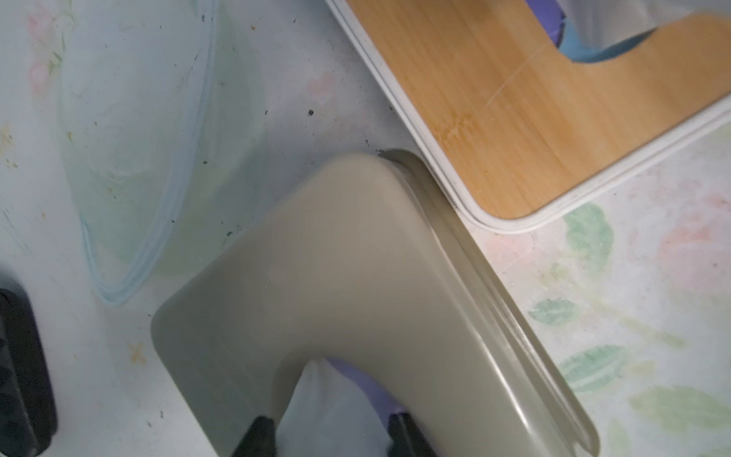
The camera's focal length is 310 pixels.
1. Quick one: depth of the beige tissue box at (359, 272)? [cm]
About 9.5 centimeters
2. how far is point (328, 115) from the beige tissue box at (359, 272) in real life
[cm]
About 11.6 centimeters
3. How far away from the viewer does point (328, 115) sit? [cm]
About 18.2 centimeters
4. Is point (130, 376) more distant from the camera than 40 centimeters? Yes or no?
No
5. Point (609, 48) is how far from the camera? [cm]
About 10.1 centimeters
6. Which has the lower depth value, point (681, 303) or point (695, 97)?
Point (695, 97)
